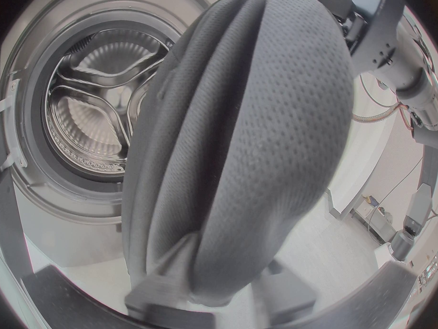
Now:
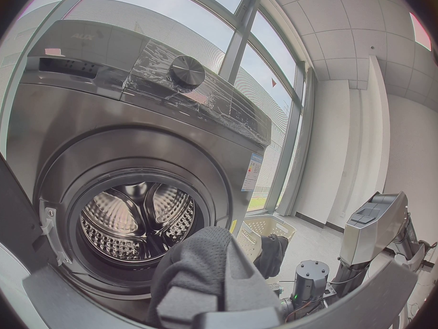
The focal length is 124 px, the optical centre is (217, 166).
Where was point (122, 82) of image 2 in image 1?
out of view
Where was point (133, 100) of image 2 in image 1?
out of view
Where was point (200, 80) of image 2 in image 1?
out of view
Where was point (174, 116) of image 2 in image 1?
out of view
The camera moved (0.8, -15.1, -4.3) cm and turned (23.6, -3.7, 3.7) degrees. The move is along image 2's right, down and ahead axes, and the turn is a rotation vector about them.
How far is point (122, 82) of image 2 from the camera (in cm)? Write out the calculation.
Same point in image 1: out of view, so can't triangulate
Depth by eye: about 12.2 cm
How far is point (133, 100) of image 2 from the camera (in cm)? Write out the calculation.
Same point in image 1: out of view, so can't triangulate
Depth by eye: about 14.1 cm
